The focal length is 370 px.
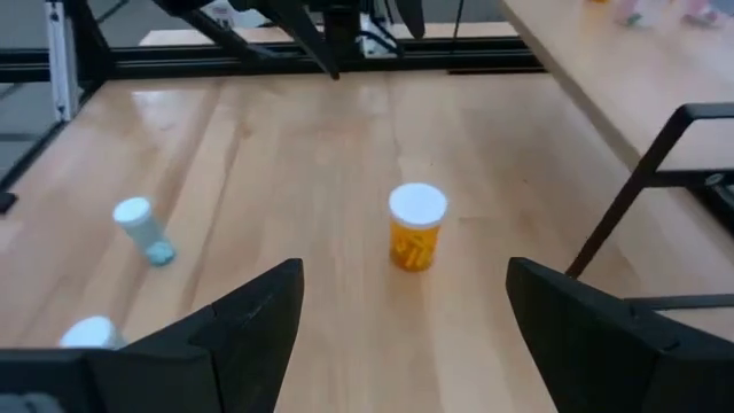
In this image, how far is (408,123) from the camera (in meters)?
0.47

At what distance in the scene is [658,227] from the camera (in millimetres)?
353

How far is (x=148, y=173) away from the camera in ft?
1.34

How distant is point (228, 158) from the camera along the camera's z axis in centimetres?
42.5

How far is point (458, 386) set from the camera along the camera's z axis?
10.01 inches

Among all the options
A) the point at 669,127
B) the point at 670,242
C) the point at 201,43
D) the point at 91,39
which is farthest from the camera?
the point at 201,43

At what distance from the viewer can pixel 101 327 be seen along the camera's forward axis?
8.63 inches

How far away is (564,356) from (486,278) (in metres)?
0.24

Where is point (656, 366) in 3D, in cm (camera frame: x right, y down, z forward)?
(4.5, 2.5, 5.7)

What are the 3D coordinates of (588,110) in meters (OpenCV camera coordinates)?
(0.144, -0.064, 0.240)

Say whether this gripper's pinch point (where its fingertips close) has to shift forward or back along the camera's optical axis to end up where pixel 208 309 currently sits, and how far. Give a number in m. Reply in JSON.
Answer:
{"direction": "back", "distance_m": 0.037}

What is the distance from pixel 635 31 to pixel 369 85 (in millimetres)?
323

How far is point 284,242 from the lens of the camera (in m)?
0.34

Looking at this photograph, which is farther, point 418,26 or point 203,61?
point 203,61

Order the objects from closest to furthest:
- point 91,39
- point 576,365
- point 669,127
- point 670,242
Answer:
point 576,365 → point 669,127 → point 670,242 → point 91,39

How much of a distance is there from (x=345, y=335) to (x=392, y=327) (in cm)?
3.6

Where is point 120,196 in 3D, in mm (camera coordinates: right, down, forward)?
(-258, -12, 383)

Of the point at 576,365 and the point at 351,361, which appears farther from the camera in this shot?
the point at 351,361

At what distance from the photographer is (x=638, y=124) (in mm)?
215

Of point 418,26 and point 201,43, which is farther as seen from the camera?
point 201,43

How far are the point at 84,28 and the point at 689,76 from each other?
67.6 centimetres

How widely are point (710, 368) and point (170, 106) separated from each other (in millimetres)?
578

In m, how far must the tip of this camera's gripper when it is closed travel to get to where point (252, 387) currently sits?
0.05

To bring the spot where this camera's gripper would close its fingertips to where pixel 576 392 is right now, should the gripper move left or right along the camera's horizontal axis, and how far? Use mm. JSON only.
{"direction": "right", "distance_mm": 33}

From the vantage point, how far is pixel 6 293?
0.999 ft

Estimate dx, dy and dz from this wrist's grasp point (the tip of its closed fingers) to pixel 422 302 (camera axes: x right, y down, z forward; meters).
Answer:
(0.034, 0.057, 0.190)

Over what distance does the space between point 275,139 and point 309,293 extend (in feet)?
0.72
